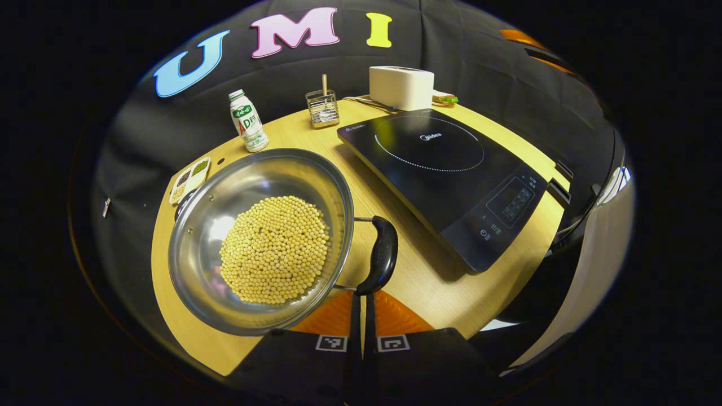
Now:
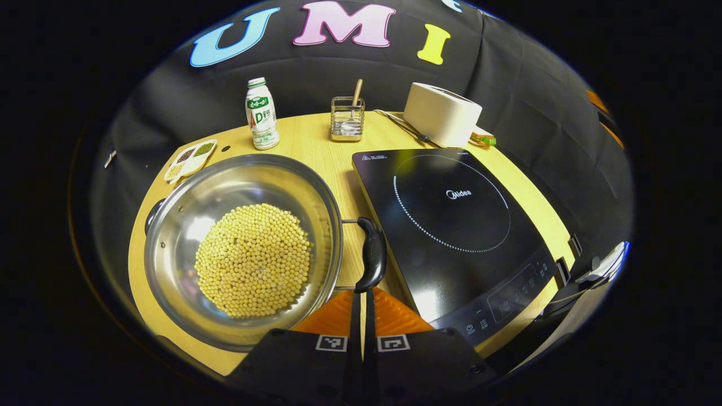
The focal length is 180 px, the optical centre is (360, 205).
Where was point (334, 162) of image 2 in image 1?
[322, 143]
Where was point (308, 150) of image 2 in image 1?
[297, 141]
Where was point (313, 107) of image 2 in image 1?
[289, 109]
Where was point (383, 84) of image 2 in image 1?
[345, 75]
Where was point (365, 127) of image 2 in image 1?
[340, 112]
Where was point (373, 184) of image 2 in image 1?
[360, 145]
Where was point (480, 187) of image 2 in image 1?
[449, 130]
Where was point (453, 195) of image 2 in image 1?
[426, 138]
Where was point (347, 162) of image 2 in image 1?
[334, 140]
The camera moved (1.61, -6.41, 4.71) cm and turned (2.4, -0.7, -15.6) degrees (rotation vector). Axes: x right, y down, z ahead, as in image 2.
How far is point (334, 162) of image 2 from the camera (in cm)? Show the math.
Same point in image 1: (322, 143)
Lens distortion: too large to triangulate
Estimated depth ≈ 35.3 cm
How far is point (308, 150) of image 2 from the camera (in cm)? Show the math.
Same point in image 1: (297, 141)
Lens distortion: too large to triangulate
Estimated depth ≈ 38.0 cm
